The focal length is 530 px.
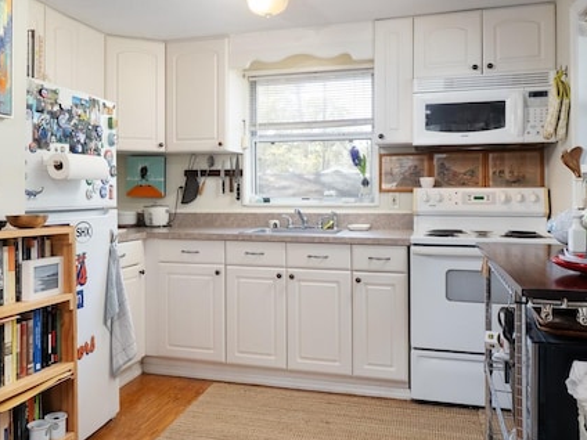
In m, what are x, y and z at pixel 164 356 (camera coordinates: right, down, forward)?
(-0.84, 0.88, 3.40)

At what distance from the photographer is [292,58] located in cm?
382

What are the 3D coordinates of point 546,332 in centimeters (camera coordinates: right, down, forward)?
(61, 27, 139)

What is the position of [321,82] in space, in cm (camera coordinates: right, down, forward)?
(20, -99, 386)

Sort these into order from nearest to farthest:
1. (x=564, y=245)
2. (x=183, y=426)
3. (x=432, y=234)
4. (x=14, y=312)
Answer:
(x=14, y=312) < (x=564, y=245) < (x=183, y=426) < (x=432, y=234)

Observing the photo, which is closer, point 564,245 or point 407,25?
point 564,245

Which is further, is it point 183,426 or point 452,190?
point 452,190

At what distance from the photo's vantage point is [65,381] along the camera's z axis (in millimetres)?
1924

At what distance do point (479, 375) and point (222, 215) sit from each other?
1957 millimetres

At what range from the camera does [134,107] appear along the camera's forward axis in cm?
352

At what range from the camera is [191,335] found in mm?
3349

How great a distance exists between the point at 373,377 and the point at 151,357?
4.64ft

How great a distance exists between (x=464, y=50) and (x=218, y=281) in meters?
2.03

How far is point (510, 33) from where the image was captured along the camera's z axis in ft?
10.5

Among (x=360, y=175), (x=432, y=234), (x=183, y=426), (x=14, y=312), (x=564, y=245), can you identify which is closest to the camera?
(x=14, y=312)

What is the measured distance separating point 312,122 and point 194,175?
0.95 metres

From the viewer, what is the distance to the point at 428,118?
330 cm

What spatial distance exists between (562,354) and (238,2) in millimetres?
2452

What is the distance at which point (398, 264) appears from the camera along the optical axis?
307 centimetres

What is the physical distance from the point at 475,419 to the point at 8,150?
256 cm

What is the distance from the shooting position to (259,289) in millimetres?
3251

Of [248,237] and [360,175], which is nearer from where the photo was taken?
[248,237]

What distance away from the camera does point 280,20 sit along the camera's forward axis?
3330 mm
